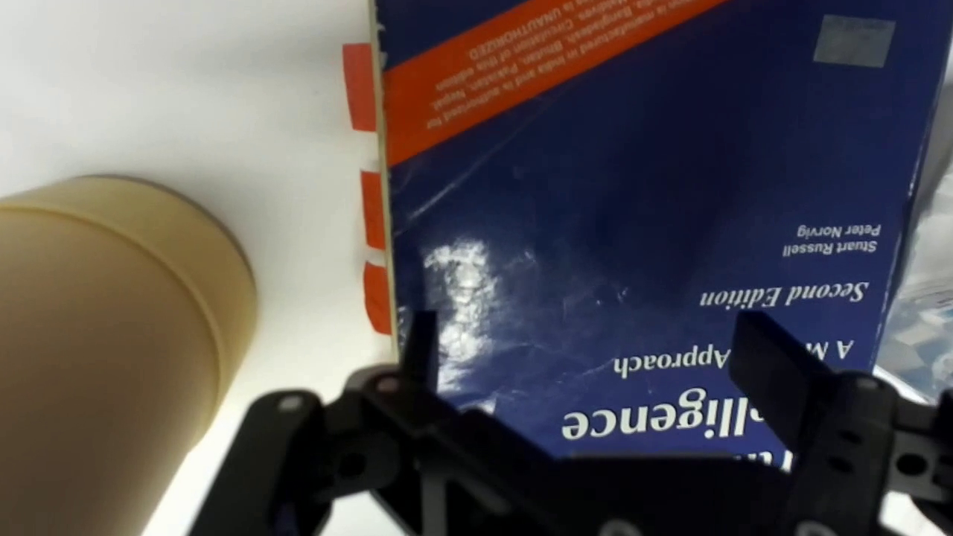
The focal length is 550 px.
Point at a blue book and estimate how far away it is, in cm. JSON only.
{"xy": [657, 151], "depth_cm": 16.9}
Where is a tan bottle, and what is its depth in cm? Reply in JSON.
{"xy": [127, 287], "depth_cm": 14.0}
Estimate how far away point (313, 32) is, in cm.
18.0
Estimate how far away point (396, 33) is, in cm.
14.6
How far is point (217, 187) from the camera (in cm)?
19.4
